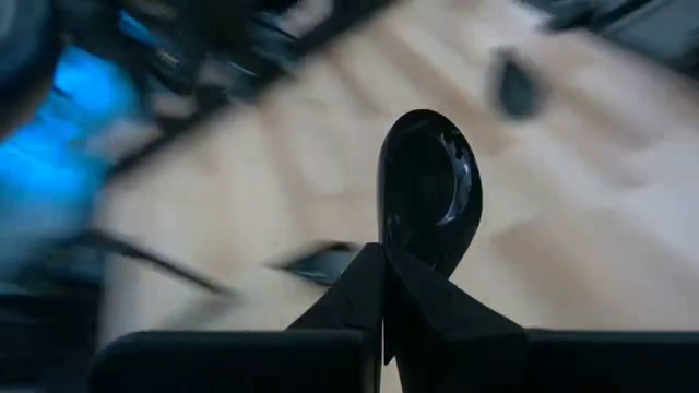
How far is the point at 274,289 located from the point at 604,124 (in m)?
0.359

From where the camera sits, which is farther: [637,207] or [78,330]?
[637,207]

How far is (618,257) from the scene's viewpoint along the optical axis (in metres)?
0.266

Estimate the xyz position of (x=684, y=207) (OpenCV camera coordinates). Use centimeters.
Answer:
(25.3, 0.6, 26.6)

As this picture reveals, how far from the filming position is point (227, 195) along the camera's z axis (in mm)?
480

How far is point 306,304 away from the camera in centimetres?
34.8

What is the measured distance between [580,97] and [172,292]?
50.1 cm

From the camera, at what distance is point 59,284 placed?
10.14 inches

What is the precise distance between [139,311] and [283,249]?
0.671 feet

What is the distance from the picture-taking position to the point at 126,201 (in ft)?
1.874

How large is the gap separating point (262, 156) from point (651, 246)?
43.1 cm

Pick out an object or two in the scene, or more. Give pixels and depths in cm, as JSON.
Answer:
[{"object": "glossy black teardrop mini plate", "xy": [429, 188], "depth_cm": 13.8}]

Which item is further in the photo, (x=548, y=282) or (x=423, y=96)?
(x=423, y=96)

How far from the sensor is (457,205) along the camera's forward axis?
5.57 inches

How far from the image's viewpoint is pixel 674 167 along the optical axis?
28.4 cm

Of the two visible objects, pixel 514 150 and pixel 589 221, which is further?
pixel 514 150

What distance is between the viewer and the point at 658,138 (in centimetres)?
30.1

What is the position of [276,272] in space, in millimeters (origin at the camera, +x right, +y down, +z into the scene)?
(-81, 78, 382)
